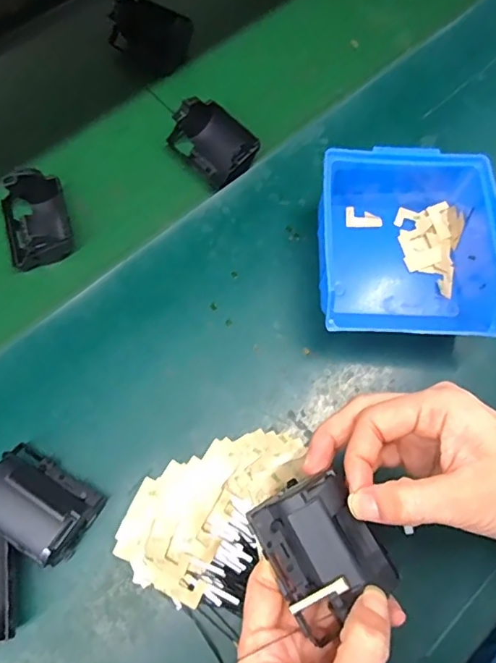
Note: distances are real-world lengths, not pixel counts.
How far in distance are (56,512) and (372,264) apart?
0.287 meters

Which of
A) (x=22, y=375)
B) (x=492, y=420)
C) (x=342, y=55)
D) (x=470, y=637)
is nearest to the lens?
(x=492, y=420)

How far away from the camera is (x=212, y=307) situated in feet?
1.279

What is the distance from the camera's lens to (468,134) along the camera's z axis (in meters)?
0.465

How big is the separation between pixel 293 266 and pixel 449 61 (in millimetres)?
282

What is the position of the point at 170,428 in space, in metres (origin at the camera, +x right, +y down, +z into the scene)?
(-0.055, 0.068, 0.358)

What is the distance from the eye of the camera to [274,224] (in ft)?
1.370

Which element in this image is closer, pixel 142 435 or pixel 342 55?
pixel 142 435

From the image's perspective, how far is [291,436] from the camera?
356 millimetres

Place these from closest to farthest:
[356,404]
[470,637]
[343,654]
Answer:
[343,654] < [356,404] < [470,637]

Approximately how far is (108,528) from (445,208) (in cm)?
35.2

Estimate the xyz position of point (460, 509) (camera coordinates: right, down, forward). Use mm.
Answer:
(97, 80, 231)

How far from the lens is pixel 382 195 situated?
0.420 metres

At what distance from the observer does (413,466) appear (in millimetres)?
290

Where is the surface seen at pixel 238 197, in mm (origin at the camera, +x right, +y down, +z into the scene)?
(-8, -115, 430)

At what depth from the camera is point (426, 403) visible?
254 millimetres

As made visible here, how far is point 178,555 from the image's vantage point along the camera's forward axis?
0.317m

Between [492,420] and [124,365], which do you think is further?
[124,365]

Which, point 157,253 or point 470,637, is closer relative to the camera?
point 470,637

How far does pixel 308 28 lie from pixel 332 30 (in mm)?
25

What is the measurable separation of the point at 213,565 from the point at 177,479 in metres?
0.058

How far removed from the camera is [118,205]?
0.425 m

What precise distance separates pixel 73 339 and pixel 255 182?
0.666 feet
